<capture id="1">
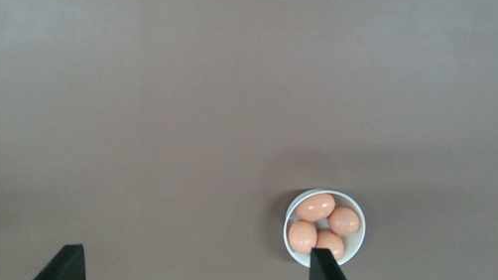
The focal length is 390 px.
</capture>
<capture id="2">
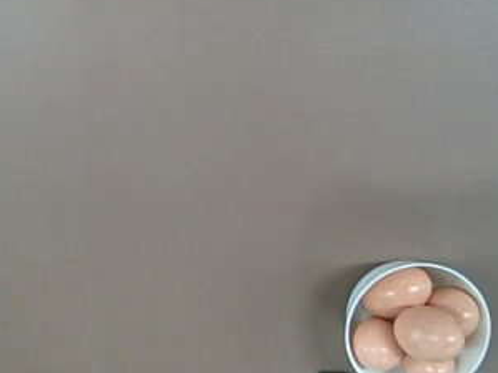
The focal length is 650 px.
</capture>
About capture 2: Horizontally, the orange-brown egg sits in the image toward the right.
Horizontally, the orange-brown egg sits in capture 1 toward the right.
